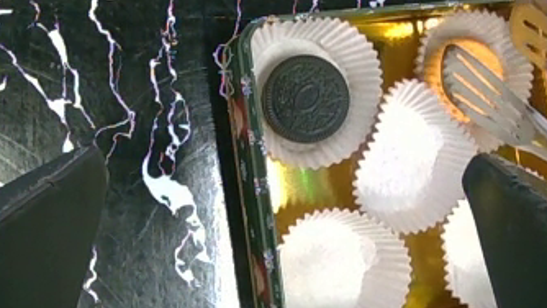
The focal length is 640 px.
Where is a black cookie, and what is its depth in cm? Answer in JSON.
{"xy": [310, 95], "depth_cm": 32.7}
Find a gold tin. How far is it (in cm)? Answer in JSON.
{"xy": [254, 230], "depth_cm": 30.9}
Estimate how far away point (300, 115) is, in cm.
32.5
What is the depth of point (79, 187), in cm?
13.2
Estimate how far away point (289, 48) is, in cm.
32.5
